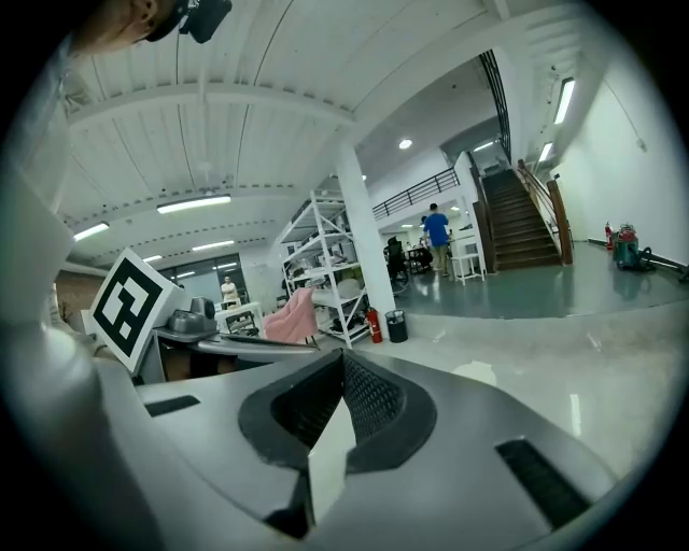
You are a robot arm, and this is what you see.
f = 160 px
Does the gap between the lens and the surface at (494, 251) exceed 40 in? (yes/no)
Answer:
Yes.
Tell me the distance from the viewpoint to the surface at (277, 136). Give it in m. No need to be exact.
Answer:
Roughly 1.64 m.
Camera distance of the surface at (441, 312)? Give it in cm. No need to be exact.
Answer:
Roughly 155 cm.
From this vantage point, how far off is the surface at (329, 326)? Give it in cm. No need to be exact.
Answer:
Roughly 227 cm.
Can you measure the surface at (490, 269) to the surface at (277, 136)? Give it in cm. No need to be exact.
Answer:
Roughly 386 cm.
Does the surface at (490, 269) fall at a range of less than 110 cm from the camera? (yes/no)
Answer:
No.
